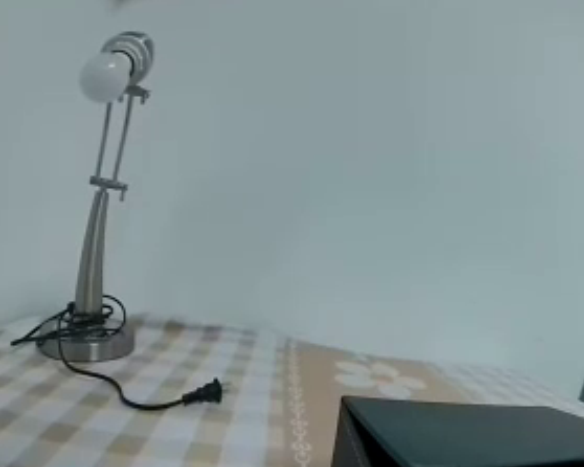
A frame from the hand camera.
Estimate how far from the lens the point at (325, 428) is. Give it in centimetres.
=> The point at (325, 428) sits about 31.1 centimetres away.
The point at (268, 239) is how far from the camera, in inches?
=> The point at (268, 239) sits about 27.4 inches away.
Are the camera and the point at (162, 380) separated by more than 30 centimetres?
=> yep
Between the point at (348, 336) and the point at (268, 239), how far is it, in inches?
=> That's roughly 10.7 inches.
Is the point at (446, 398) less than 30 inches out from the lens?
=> yep
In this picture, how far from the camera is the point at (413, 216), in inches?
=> About 28.0 inches.
